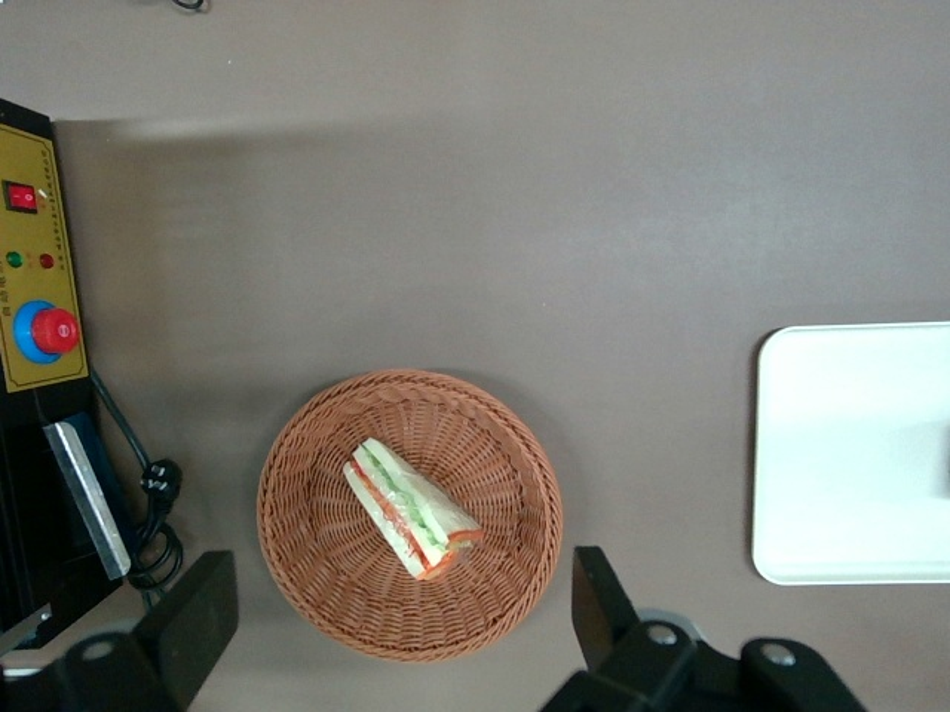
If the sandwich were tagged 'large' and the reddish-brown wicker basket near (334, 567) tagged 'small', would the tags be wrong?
yes

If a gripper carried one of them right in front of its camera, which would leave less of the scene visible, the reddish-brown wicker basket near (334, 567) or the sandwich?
the reddish-brown wicker basket

